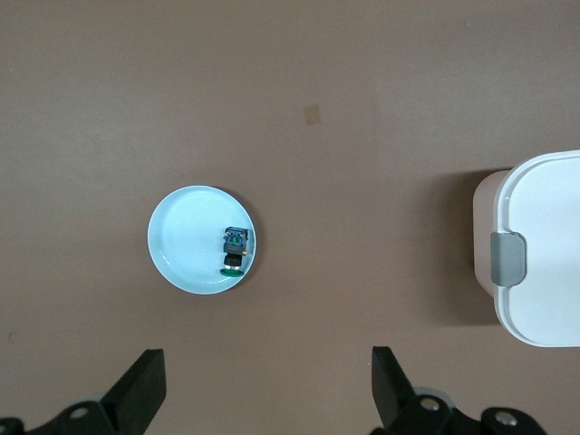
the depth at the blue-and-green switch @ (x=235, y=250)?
roughly 0.568 meters

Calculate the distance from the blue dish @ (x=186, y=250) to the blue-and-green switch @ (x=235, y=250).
roughly 0.095 meters

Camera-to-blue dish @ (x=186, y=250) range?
roughly 0.600 meters

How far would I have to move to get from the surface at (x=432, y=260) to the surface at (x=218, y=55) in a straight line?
roughly 0.475 meters

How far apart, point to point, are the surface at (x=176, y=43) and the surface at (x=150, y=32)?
roughly 0.045 meters

